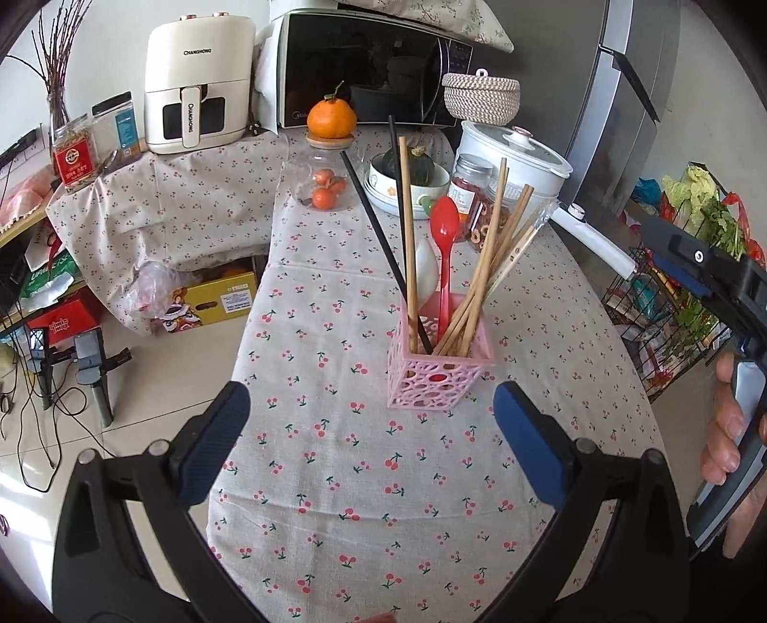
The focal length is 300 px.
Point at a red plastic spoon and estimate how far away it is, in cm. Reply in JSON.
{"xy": [443, 221], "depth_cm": 23.6}
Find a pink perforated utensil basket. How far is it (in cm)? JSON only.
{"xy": [422, 381], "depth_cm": 24.1}
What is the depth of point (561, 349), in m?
0.36
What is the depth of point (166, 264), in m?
0.50
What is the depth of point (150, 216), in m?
0.45
